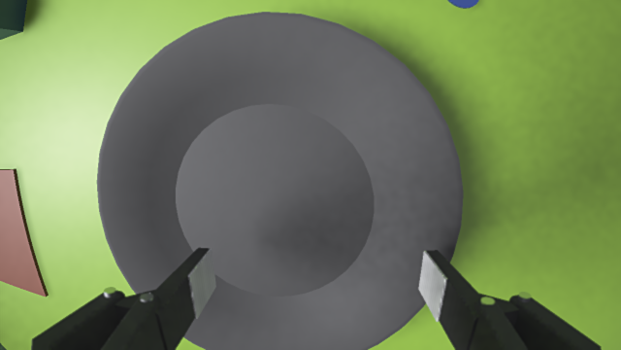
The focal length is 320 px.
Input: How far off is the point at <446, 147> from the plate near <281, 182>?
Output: 3.2 inches.
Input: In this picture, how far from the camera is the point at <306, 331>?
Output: 6.7 inches.
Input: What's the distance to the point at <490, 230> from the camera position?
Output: 6.5 inches.
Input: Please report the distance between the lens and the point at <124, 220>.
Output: 6.1 inches.
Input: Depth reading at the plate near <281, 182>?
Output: 6.3 inches.
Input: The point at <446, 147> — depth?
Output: 5.3 inches.
